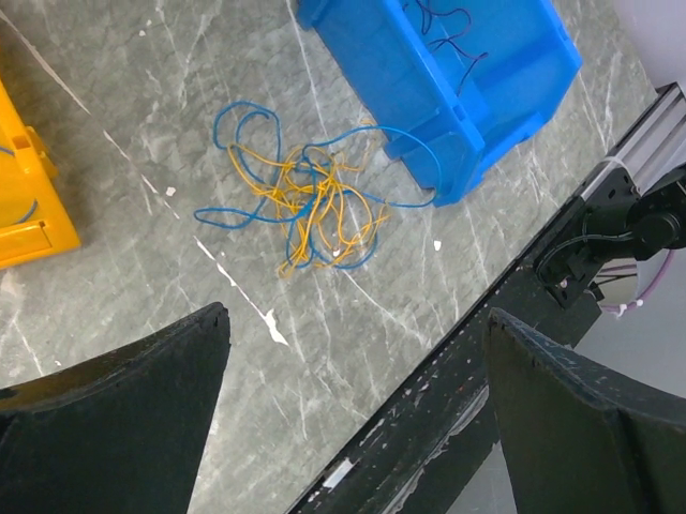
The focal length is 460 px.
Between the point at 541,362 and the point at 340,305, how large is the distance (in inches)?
12.55

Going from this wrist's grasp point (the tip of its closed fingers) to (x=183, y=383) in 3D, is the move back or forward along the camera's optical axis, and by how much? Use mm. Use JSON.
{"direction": "back", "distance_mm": 33}

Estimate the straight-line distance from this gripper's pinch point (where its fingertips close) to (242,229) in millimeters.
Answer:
251

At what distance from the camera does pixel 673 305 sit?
588 millimetres

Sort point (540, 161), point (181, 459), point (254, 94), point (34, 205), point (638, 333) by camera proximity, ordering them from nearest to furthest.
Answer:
1. point (181, 459)
2. point (34, 205)
3. point (254, 94)
4. point (540, 161)
5. point (638, 333)

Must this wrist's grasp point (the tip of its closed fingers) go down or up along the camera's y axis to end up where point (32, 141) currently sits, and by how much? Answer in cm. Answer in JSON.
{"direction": "up", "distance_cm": 8.2}

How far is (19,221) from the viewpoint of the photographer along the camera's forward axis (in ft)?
1.050

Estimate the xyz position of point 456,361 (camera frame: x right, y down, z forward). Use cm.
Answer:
(11.3, 10.4, 45.1)

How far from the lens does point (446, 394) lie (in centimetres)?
44.4

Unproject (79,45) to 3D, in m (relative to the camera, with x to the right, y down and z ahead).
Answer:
(-0.189, -0.153, 0.345)

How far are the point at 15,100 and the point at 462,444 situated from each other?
0.462 meters

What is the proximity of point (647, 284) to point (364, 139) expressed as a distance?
42.5 cm

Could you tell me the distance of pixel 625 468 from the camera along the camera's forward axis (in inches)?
2.45

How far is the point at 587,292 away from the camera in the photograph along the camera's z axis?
52.4 cm

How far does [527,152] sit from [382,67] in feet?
0.735

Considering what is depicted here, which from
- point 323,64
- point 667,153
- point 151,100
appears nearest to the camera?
point 151,100

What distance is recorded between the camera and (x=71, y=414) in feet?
0.244

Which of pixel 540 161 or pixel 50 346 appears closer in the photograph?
pixel 50 346

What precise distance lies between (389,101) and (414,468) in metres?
0.332

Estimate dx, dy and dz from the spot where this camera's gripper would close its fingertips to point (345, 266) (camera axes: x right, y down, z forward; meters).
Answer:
(-0.001, -0.010, 0.263)

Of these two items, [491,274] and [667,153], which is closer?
[491,274]

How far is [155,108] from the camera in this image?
1.187 ft

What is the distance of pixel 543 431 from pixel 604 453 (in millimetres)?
25

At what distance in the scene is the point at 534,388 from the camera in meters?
0.098

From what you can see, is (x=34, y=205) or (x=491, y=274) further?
(x=491, y=274)

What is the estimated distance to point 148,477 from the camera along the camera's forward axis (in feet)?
0.323

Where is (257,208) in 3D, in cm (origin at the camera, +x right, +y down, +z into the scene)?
(-6.9, -4.0, 38.6)
